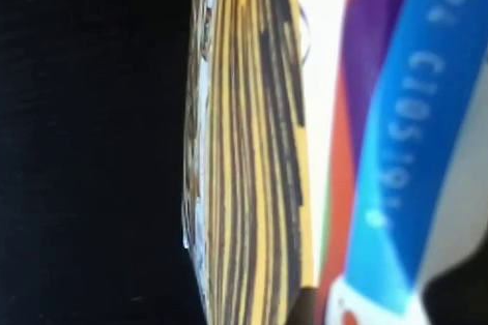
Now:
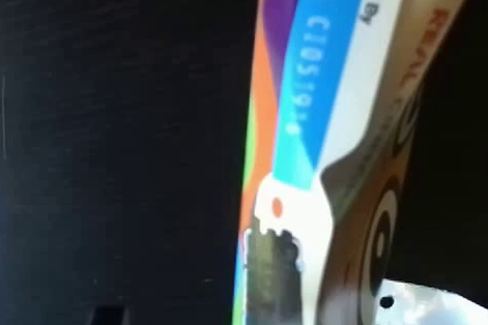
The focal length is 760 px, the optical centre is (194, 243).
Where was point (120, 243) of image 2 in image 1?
[42, 257]
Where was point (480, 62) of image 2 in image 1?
hidden
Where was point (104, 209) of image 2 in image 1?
[25, 219]
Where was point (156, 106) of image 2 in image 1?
[84, 108]
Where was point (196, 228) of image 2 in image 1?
[125, 242]
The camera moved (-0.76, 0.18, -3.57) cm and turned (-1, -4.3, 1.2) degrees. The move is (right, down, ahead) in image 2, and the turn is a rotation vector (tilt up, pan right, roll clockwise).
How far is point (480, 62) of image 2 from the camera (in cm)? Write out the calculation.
Match in image 1: hidden, so can't triangulate
Depth ~ 42.1 cm
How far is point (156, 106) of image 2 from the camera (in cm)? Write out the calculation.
Match in image 1: (84, 108)
Lens distortion: small
Corrected for the turn = (84, 108) rotated by (1, 4.3, -1.2) degrees = (139, 97)
Shift in x = 139 - 156 = -17 px
Pixels from centre = 139 - 194 = -55 px
Depth = (focal length * move right - pixels from centre * move ahead) / shift = (760 * (-0.76) - (-55) * (-3.57)) / (-17) = (-577.6 - 196.35) / (-17) = -773.95 / (-17) = 45.5 cm
